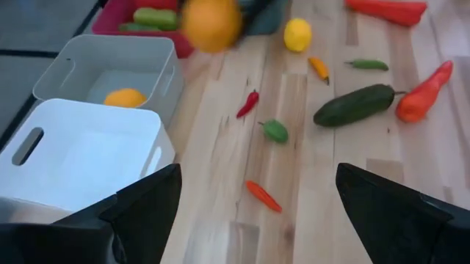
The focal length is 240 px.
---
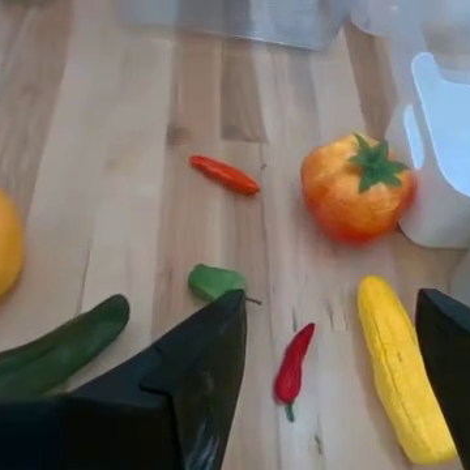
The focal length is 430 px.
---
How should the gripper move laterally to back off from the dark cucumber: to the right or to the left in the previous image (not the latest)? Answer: left
